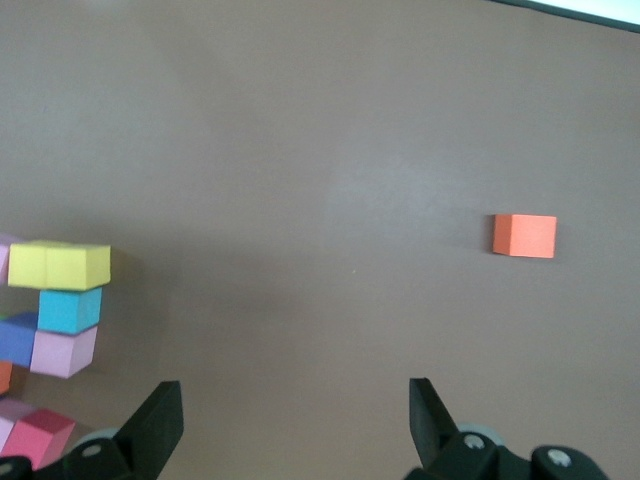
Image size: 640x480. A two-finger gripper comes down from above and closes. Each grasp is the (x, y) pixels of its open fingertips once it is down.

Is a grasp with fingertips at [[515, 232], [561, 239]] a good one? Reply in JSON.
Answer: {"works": false, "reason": "finger_hits_object"}

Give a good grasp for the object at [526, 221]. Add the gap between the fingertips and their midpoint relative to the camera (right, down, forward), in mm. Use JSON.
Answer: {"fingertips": [[521, 211], [526, 259]], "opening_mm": 73, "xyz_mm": [299, -9, 571]}

